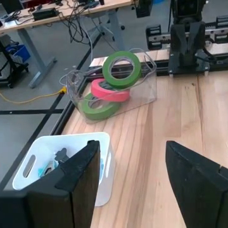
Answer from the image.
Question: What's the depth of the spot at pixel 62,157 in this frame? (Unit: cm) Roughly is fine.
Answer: 48 centimeters

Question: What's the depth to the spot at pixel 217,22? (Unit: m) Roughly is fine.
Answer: 0.43 meters

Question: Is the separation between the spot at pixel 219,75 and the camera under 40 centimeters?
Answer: Nope

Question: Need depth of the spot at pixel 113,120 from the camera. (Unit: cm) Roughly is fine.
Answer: 60 centimeters

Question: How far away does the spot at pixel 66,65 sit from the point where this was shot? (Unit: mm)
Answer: 3000 millimeters

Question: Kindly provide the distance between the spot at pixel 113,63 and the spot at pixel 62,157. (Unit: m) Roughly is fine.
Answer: 0.34 meters

